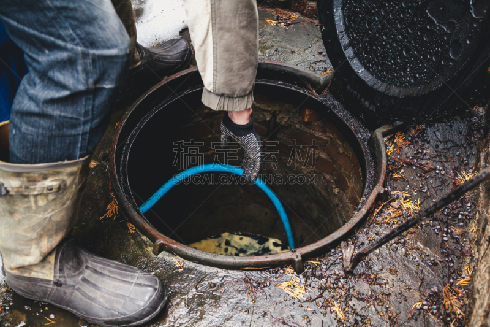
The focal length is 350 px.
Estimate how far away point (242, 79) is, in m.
0.676
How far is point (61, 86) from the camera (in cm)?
54.1
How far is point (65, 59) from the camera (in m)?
0.528
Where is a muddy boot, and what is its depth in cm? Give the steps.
Position in the image: (155, 66)
Edge pixels: (118, 97), (188, 43)
Span in pixels = √((188 − 118)² + (97 − 43)²) = 88 px
Actual span ≈ 25.6 cm
Distance from the camera = focal length × actual span ÷ span in pixels = 350 × 25.6 ÷ 88 = 101.8 cm
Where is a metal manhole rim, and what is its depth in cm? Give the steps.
Position in the image: (251, 261)
Edge pixels: (124, 209), (383, 192)
Span in pixels = √((383 − 124)² + (209 − 192)²) = 260 px
Actual span ≈ 55.0 cm
Distance from the camera = focal length × actual span ÷ span in pixels = 350 × 55.0 ÷ 260 = 74.0 cm
